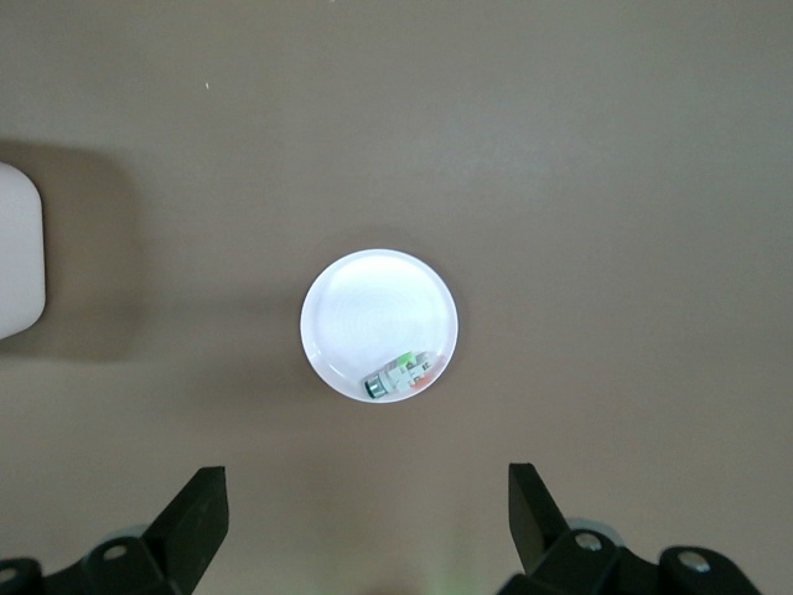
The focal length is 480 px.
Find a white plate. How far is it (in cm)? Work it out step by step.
Location: (378, 306)
Edges: (300, 326), (457, 326)
Size in pixels = 457 - 300 = 157 px
Real size ≈ 18.5 cm
Distance from the camera = focal length * real size / size in pixels = 480 * 18.5 / 157 = 56.6 cm
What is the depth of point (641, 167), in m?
0.546
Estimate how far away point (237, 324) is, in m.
0.581
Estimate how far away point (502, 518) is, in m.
0.622
